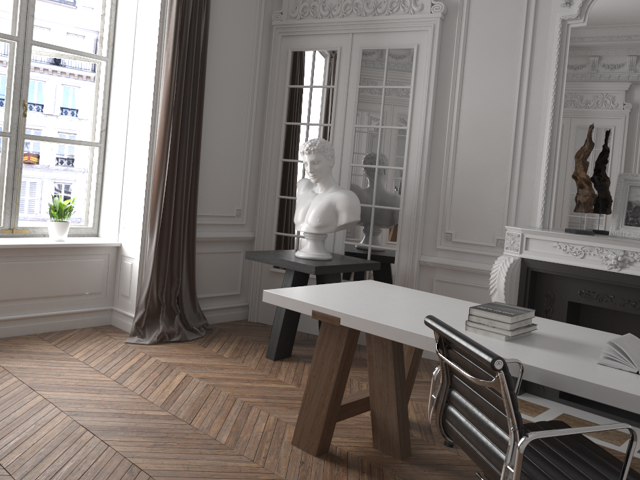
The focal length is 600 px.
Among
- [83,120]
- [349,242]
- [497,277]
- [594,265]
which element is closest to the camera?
[594,265]

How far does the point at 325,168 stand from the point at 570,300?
1940mm

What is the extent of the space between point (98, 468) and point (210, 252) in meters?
2.72

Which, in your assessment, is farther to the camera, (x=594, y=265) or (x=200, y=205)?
(x=200, y=205)

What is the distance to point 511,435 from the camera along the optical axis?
159 centimetres

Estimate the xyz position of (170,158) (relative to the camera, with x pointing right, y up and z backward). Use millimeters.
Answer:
(-1184, 647, -4708)

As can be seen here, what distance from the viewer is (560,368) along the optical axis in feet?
6.99

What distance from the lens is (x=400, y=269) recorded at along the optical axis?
4899 mm

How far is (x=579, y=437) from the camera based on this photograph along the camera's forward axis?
2031 mm

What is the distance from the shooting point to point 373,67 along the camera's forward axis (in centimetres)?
493

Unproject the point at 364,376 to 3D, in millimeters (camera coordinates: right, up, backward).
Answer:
(312, -956, -4279)

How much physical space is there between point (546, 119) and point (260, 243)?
2665 millimetres

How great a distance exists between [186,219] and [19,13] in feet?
6.60

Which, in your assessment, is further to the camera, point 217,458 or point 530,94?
point 530,94

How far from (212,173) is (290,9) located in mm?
1643

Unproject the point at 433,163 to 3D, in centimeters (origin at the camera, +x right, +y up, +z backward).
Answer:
(92, 62, -479)

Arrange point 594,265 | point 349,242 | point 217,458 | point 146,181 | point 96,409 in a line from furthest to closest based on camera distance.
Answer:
point 349,242 → point 146,181 → point 594,265 → point 96,409 → point 217,458

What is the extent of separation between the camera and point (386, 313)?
281 centimetres

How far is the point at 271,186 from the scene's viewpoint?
5437 mm

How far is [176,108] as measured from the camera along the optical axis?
4.68 m

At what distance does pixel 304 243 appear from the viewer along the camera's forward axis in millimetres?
5307

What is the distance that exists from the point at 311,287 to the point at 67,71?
5.74m
